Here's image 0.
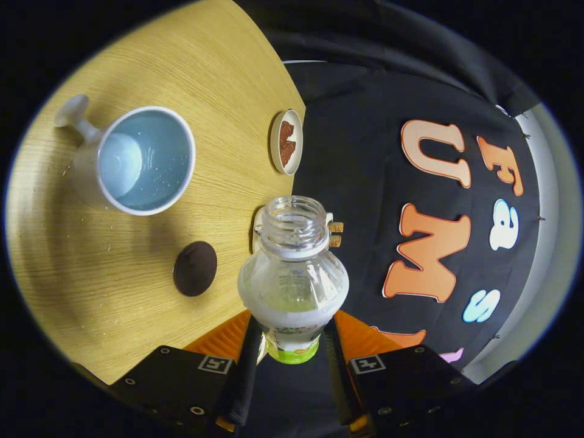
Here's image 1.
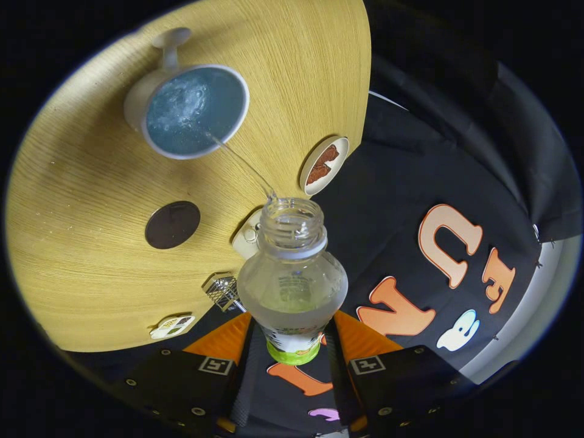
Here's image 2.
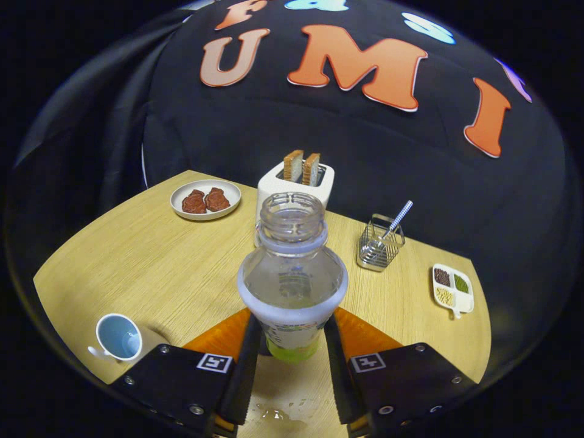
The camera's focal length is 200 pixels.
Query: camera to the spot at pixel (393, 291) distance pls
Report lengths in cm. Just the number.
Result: 34.0
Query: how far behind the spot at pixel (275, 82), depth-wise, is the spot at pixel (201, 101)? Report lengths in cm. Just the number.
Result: 11.1
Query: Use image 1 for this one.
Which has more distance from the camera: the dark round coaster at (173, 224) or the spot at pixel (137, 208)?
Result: dark round coaster at (173, 224)
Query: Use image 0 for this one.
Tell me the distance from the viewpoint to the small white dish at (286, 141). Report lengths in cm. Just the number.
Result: 51.9
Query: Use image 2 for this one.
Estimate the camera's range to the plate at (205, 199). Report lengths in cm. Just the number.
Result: 51.3
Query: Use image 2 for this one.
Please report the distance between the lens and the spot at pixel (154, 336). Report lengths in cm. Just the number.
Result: 17.8
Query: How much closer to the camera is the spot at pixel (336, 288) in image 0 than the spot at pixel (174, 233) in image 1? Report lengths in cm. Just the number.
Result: 16.4
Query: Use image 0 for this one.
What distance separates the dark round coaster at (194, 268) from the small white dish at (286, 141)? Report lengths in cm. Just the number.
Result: 43.6
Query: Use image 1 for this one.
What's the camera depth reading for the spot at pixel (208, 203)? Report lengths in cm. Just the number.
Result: 27.7
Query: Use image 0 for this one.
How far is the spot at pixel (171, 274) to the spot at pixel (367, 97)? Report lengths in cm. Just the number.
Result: 90.3
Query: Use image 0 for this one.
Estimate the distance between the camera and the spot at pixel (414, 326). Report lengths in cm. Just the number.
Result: 54.0
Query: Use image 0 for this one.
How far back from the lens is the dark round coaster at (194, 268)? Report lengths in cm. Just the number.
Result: 27.4
